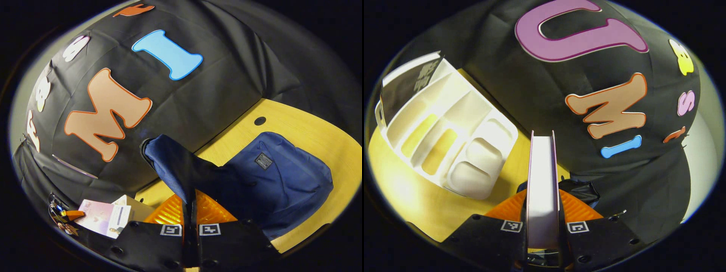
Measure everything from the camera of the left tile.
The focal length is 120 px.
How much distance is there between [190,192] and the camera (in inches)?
4.69

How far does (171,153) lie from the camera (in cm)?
15.1

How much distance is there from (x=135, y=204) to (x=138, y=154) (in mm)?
259

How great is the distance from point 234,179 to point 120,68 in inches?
23.29

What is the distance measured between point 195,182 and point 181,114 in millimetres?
378

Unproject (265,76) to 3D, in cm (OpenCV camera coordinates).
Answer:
(41.1, -34.2, 42.2)

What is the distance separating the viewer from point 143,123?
474mm

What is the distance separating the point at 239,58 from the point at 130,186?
959 mm

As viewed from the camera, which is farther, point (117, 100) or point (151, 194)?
point (151, 194)

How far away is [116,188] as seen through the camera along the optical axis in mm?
603

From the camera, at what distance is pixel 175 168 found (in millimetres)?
133

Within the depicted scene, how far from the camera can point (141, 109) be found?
451 millimetres

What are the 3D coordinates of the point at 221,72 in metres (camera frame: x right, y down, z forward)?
(0.168, -0.314, 0.429)

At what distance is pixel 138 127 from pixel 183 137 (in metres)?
0.202

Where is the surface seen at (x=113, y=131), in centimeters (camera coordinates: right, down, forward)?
(-29.3, -2.1, 45.9)

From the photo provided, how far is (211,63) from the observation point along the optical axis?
408 millimetres

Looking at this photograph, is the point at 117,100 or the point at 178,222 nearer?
the point at 178,222

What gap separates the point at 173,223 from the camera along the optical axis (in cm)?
6.9

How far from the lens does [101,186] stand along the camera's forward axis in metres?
0.583

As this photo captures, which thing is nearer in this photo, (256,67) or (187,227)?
(187,227)

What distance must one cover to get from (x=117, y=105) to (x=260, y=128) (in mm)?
588
